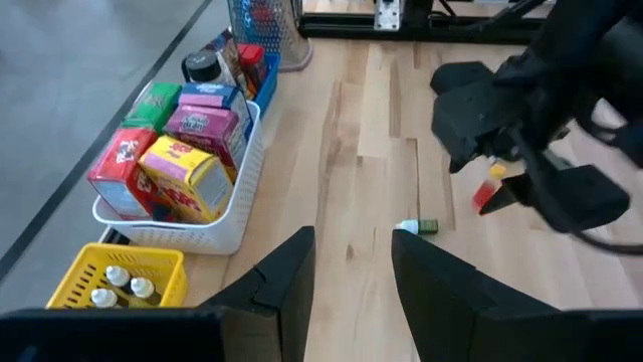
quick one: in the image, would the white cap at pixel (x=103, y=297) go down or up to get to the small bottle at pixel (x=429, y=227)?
up
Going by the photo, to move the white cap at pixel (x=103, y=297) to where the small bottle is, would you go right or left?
right
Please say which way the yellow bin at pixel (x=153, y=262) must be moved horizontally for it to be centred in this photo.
right
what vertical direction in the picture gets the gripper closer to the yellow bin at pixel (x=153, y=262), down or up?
down
